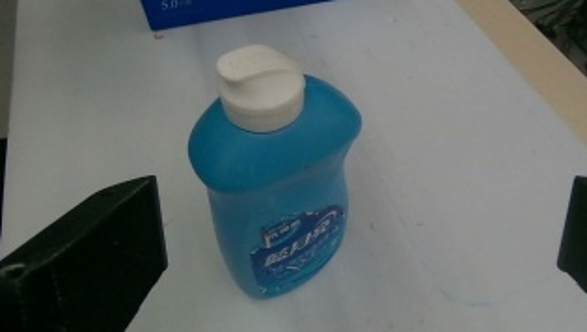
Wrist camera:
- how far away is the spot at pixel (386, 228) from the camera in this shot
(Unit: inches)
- 12.7 in
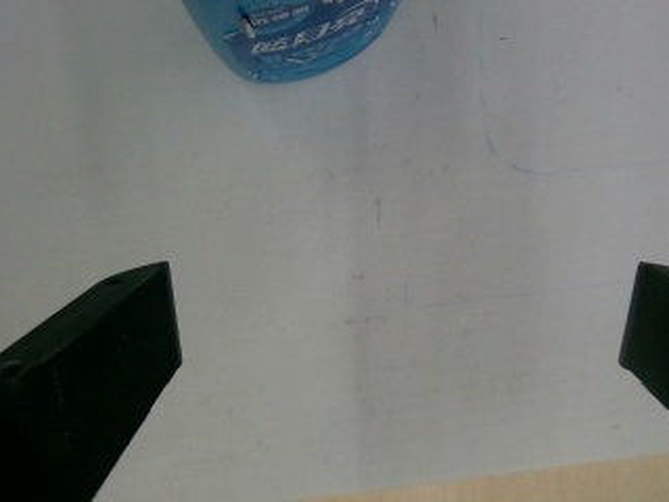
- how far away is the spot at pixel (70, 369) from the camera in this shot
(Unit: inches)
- 2.5 in
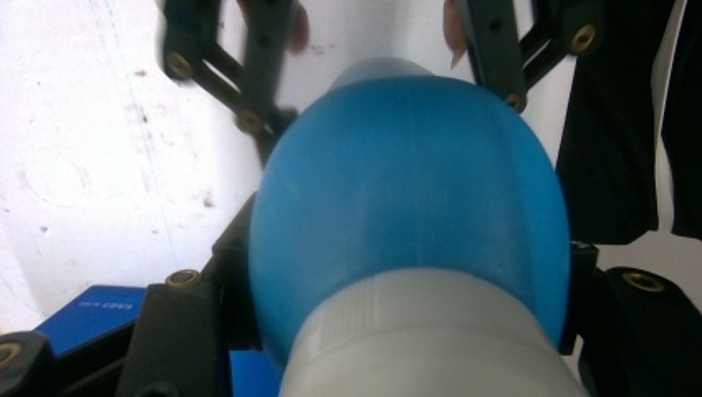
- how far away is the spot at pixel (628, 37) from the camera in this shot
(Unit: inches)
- 11.5 in
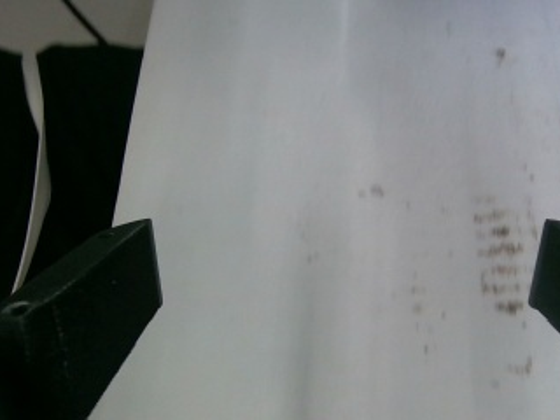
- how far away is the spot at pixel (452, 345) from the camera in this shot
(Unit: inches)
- 8.2 in
